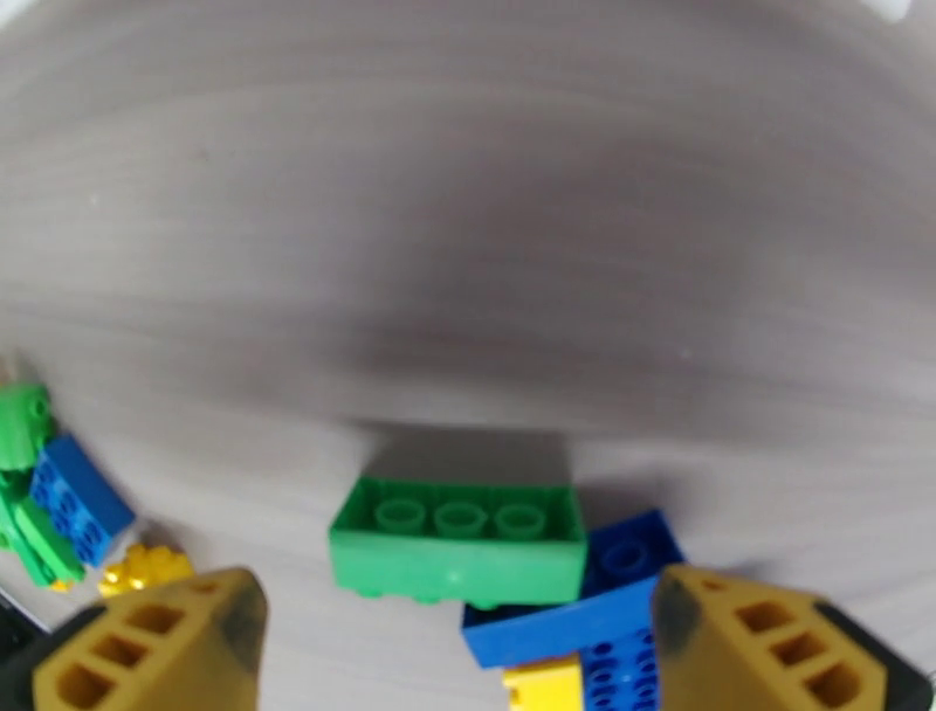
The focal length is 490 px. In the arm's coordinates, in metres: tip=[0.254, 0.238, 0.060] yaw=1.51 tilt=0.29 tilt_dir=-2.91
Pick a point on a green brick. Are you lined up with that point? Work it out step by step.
Green brick: at (460, 537)
Going straight down, the gripper lands at: (480, 552)
Gap right in the image ≈ -0.005 m
Gap up in the image ≈ 0.003 m
Image right, in the arm's axes = (cos(yaw), sin(yaw)) = (cos(1.51), sin(1.51)) = (0.061, 0.998)
Image up, in the arm's axes = (-sin(yaw), cos(yaw)) = (-0.998, 0.061)
Move = gap right * image right + gap up * image up = -0.005 * (0.061, 0.998) + 0.003 * (-0.998, 0.061) = (-0.003, -0.005) m
New position = tip + move = (0.254, 0.238) + (-0.003, -0.005) = (0.251, 0.233) m
Distance to move = sqrt((-0.003)^2 + (-0.005)^2) = 0.006 m
Lined up (within 0.02 m)? 0.006 < 0.02, so yes
